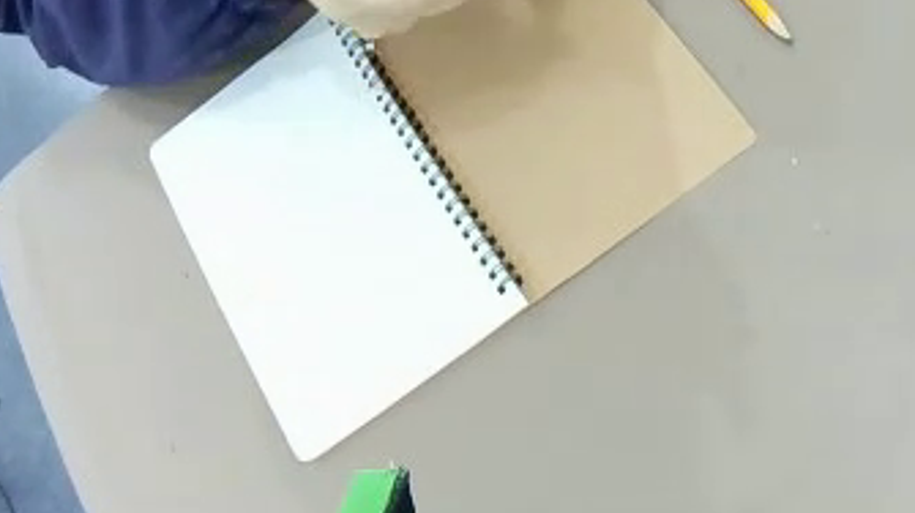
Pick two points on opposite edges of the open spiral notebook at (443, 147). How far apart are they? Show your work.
Real size ~ 27.8 cm
Opposite edges: (222, 306), (647, 3)
Size in the image = sqrt((647 - 222)**2 + (306 - 3)**2) = 522 px
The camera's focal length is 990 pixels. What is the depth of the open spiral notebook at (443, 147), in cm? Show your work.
Distance = focal length * real size / size in the image = 990 * 27.8 / 522 = 52.7 cm
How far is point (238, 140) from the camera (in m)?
0.534
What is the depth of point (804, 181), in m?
0.460
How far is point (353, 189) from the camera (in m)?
0.508
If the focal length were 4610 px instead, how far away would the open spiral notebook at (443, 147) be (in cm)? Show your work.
Distance = focal length * real size / size in the image = 4610 * 27.8 / 522 = 245.5 cm
